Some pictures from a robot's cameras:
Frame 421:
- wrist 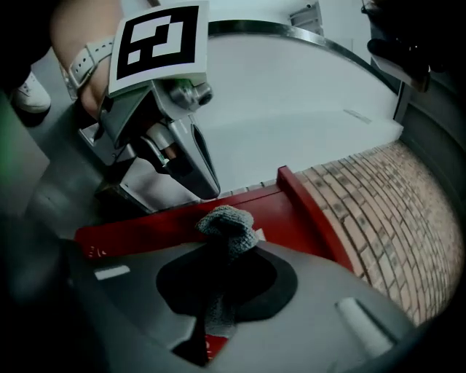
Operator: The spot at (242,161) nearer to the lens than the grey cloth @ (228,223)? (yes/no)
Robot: No.
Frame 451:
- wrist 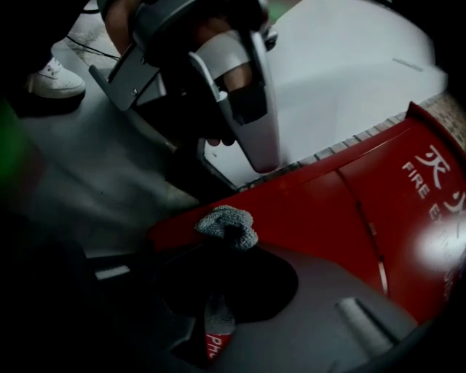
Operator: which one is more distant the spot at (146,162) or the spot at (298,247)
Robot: spot at (146,162)
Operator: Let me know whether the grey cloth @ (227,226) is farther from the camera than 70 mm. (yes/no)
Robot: Yes.
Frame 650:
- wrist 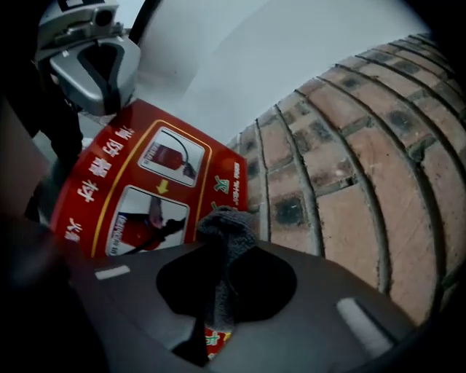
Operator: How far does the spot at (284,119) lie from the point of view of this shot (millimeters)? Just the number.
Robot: 184
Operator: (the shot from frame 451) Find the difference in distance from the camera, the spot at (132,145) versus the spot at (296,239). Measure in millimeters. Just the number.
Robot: 170
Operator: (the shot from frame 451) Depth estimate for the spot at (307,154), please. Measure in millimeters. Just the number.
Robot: 311
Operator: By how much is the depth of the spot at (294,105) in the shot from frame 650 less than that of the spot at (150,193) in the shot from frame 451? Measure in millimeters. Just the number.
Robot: 91
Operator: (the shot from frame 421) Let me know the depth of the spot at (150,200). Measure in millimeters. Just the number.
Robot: 365
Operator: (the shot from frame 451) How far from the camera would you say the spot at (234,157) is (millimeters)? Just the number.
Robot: 310
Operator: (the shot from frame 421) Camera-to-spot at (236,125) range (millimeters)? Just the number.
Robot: 309
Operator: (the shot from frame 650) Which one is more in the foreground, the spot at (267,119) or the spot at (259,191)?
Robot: spot at (259,191)
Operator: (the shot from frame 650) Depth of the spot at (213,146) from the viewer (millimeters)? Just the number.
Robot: 157
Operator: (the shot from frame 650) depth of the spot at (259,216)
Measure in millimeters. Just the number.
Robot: 153
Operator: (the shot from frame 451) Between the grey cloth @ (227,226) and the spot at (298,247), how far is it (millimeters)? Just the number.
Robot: 66
